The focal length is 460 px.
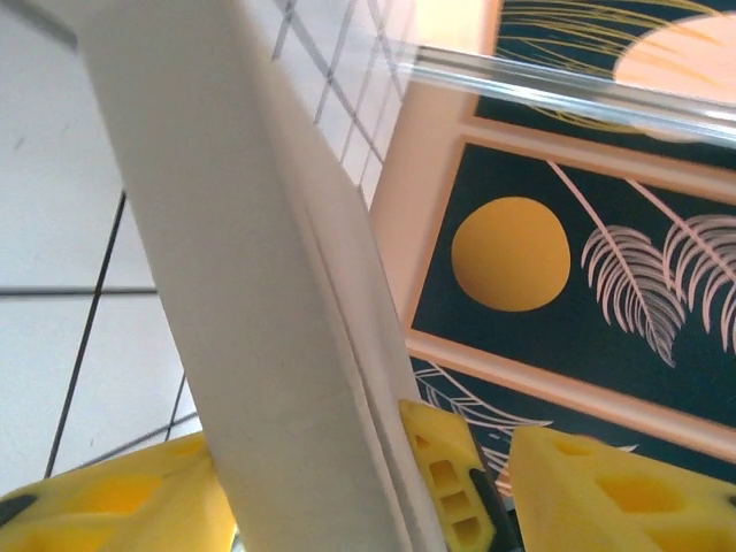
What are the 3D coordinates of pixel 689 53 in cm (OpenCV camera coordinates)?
(38.8, -27.0, 54.0)

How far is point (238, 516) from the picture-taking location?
80 millimetres

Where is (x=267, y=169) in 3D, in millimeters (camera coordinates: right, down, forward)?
(-16, -18, 76)

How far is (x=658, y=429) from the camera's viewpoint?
659 mm

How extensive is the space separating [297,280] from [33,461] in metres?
0.216

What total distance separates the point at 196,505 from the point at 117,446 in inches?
9.53

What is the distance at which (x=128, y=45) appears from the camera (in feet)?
0.243

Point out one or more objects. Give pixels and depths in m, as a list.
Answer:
- cardboard [253, 288]: 0.077 m

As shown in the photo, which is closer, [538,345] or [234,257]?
[234,257]

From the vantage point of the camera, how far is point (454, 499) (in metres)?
0.181

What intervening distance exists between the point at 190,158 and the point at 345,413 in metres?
0.050

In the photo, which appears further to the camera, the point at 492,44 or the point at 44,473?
the point at 492,44

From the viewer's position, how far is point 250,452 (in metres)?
0.079

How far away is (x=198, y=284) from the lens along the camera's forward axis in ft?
0.254

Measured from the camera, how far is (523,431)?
86 mm

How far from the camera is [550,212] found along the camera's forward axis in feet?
2.288

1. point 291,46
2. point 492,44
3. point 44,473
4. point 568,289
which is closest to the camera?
point 44,473

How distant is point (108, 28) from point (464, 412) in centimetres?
71.3
